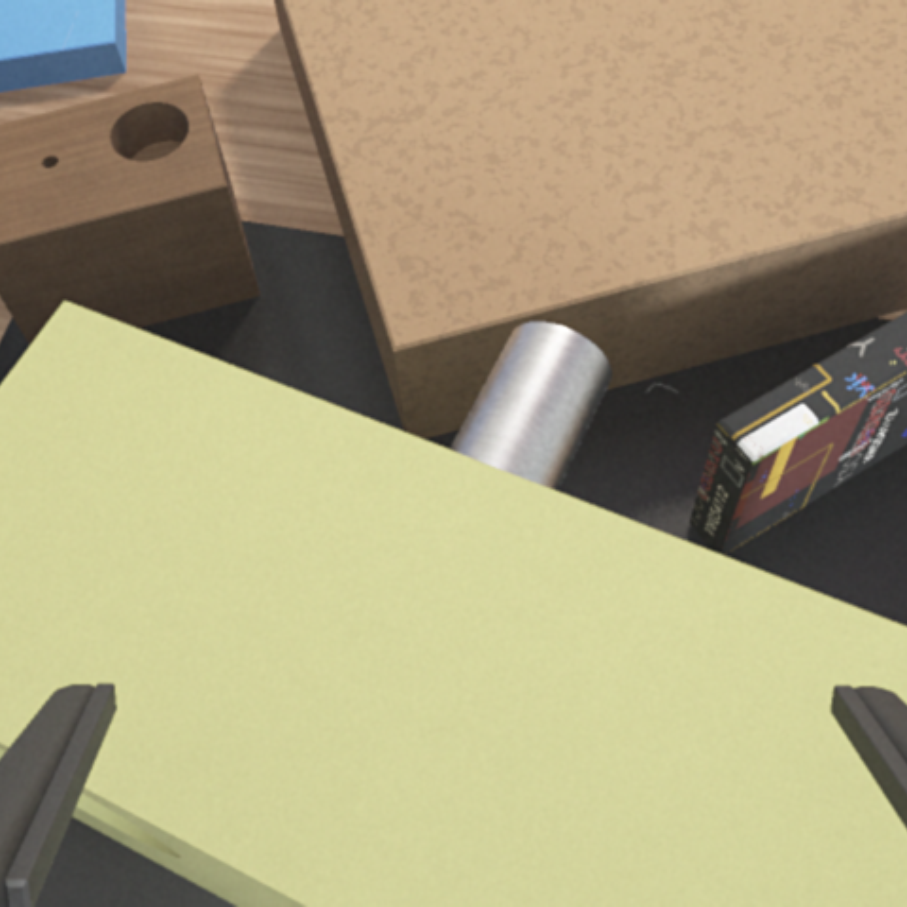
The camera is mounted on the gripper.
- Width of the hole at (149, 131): 22 mm
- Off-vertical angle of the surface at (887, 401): 0 deg
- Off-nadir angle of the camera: 30 deg
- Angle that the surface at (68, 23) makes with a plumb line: 90 deg
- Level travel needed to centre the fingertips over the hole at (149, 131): 201 mm
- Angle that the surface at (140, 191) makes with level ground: 0 deg
